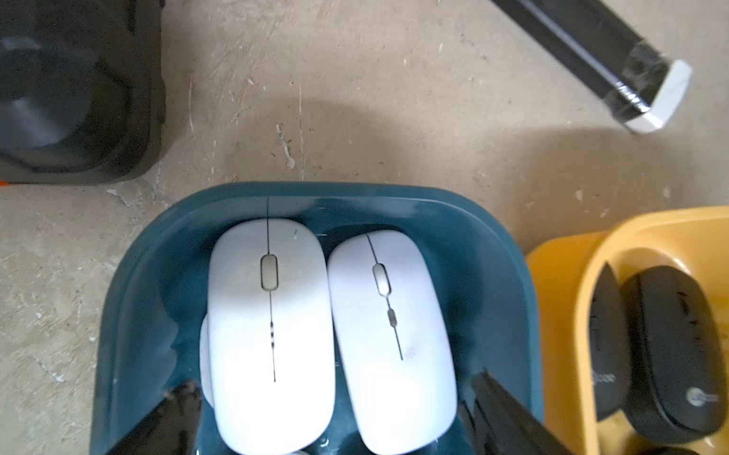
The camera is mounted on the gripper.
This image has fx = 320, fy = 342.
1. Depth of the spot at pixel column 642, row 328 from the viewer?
Approx. 200 millimeters.
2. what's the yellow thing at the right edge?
It's a yellow bin, partly cut off by the frame.
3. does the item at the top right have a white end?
Yes, the dark bar-shaped item there has a white end.
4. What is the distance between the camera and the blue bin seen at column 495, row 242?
Approx. 138 millimeters.
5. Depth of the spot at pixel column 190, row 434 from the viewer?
Approx. 87 millimeters.
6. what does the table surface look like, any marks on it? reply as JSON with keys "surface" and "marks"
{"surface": "beige-grey, worn", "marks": "scratches and small pale specks"}
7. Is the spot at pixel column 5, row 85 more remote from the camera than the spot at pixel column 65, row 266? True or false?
False.
